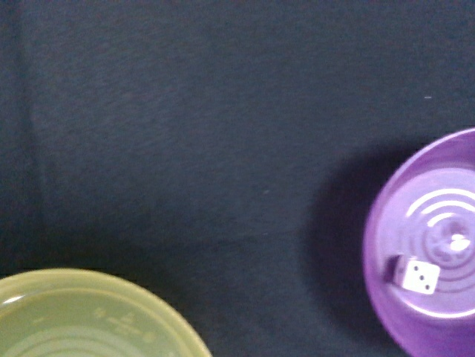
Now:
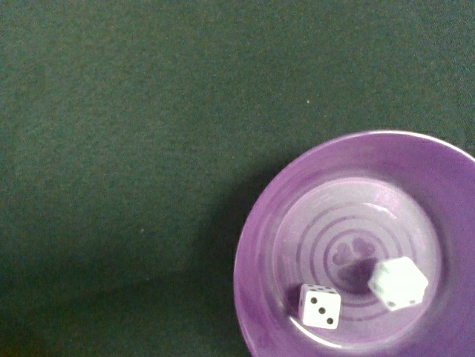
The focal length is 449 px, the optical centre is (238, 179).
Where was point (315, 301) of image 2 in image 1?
[416, 269]
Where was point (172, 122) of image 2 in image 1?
[304, 100]
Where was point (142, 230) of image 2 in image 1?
[265, 191]
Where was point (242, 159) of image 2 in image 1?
[361, 140]
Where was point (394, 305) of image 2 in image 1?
out of view
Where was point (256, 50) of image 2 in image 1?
[387, 47]
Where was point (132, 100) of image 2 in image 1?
[272, 77]
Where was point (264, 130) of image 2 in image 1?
[384, 117]
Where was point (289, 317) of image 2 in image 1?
[386, 283]
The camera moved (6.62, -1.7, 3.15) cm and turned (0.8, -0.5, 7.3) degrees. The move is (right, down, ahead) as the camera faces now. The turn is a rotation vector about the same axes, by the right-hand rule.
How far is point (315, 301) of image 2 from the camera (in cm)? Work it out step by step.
Match in image 1: (416, 269)
Lens distortion: small
Corrected for the turn = (416, 269) rotated by (-0.8, 0.5, -7.3) degrees = (431, 252)
Disparity in x = 431 − 315 = 116 px
Pixels from centre = 431 − 238 = 193 px
Depth = (focal length × move right − pixels from centre × move ahead) ÷ disparity = (449 × 6.62 − 193 × 3.15) ÷ 116 = (2972.38 − 607.95) ÷ 116 = 2364.43 ÷ 116 = 20.4 cm
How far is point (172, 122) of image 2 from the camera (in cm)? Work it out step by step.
Match in image 1: (304, 100)
Lens distortion: small
Corrected for the turn = (304, 100) rotated by (-0.8, 0.5, -7.3) degrees = (298, 98)
Disparity in x = 298 − 172 = 126 px
Pixels from centre = 298 − 238 = 60 px
Depth = (focal length × move right − pixels from centre × move ahead) ÷ disparity = (449 × 6.62 − 60 × 3.15) ÷ 126 = (2972.38 − 189) ÷ 126 = 2783.38 ÷ 126 = 22.1 cm
